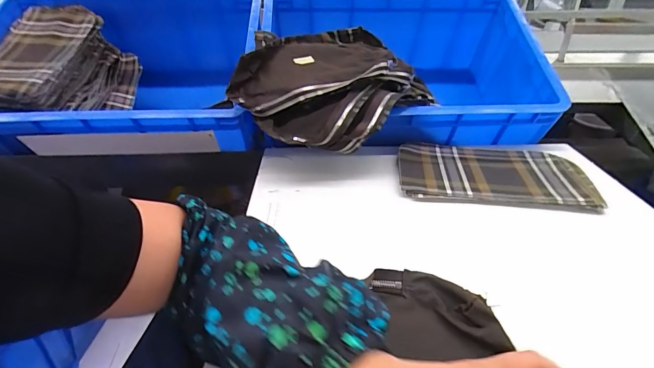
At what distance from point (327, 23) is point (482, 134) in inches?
16.36

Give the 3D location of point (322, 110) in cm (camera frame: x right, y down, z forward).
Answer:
(-0.6, -10.8, 53.4)

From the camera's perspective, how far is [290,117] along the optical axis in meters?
0.54

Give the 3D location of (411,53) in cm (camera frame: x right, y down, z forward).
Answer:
(21.1, -32.5, 90.9)

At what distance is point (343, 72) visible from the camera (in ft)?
1.86

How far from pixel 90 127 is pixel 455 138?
60.5cm

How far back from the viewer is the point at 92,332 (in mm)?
686

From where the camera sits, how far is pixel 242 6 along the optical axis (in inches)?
28.20

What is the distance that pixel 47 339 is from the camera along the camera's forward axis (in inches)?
22.41

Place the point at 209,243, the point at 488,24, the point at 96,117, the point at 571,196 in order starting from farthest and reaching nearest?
the point at 488,24, the point at 96,117, the point at 571,196, the point at 209,243

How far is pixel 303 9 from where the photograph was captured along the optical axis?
2.550 ft

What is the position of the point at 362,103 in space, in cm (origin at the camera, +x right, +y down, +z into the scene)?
(5.3, -11.9, 53.8)

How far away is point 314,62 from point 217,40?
0.31m

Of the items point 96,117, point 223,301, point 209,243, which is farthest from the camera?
point 96,117

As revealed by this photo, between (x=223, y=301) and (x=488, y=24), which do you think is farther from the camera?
(x=488, y=24)

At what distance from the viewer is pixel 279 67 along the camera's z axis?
0.57 meters

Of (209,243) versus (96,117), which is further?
(96,117)

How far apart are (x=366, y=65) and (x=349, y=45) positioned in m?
0.09

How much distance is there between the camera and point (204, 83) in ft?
2.83

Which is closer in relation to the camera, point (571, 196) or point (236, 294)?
point (236, 294)

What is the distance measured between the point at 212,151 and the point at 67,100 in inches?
10.71

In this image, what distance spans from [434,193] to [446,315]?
20.4 centimetres

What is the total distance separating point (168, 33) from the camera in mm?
800
